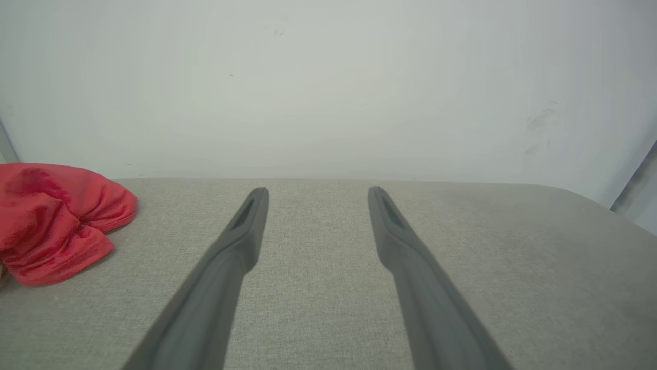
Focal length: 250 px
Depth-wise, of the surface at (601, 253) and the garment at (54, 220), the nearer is the garment at (54, 220).
